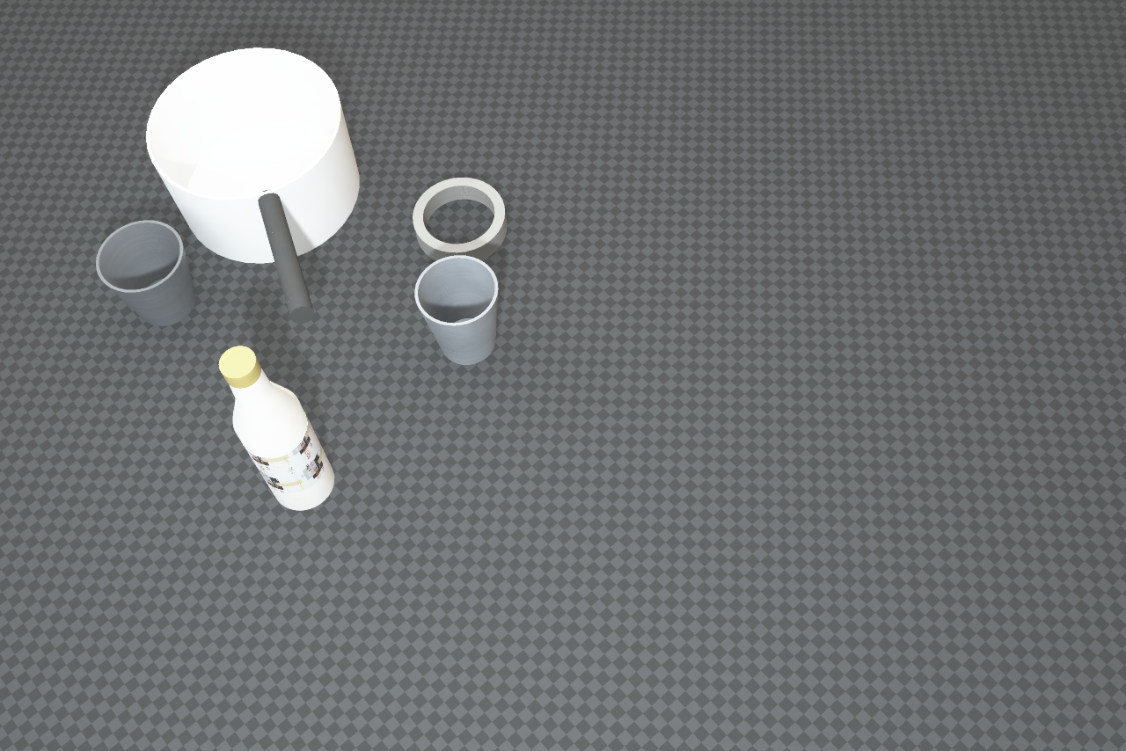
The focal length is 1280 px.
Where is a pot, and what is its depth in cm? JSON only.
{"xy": [252, 149], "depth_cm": 143.4}
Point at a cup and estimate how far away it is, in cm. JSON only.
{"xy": [146, 266], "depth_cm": 133.4}
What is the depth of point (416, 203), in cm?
135.9
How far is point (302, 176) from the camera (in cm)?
127.1
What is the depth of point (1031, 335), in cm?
126.8
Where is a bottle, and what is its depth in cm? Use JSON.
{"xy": [276, 433], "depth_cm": 109.3}
